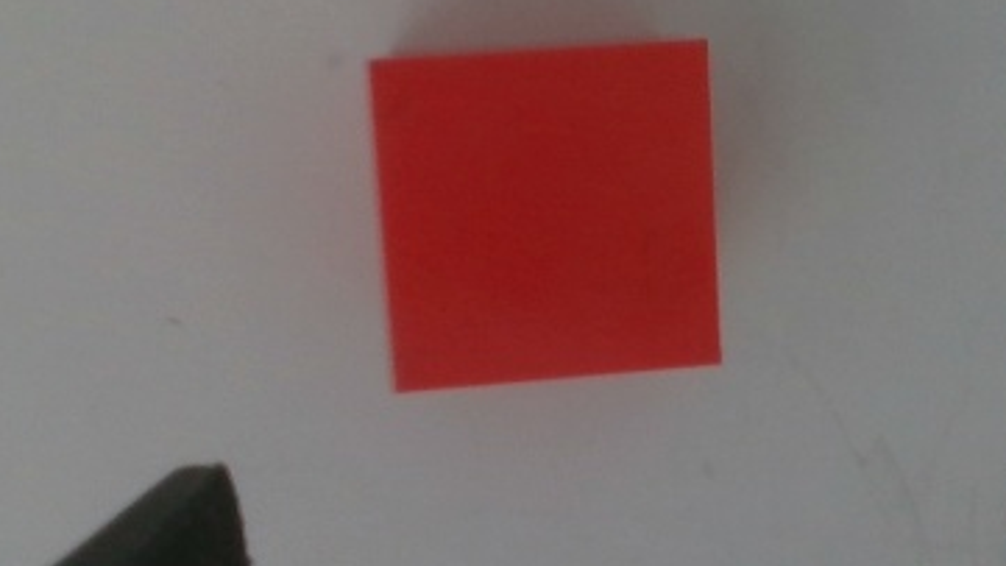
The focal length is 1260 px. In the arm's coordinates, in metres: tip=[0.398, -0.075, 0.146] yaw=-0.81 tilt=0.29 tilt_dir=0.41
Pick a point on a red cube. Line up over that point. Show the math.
Red cube: at (544, 210)
Going straight down, the gripper lands at: (594, 375)
Gap right in the picture ≈ -0.006 m
Gap up in the picture ≈ 0.025 m
Picture right, in the arm's axes = (cos(yaw), sin(yaw)) = (cos(-0.81), sin(-0.81)) = (0.689, -0.724)
Picture up, in the arm's axes = (-sin(yaw), cos(yaw)) = (0.724, 0.689)
Move = gap right × picture right + gap up × picture up = -0.006 × (0.689, -0.724) + 0.025 × (0.724, 0.689) = (0.014, 0.022) m
Target = tip + move = (0.398, -0.075) + (0.014, 0.022) = (0.412, -0.053) m
Distance to move = √(0.014² + 0.022²) = 0.026 m
Already lined up (within 0.02 m)? 0.026 ≥ 0.02, so no
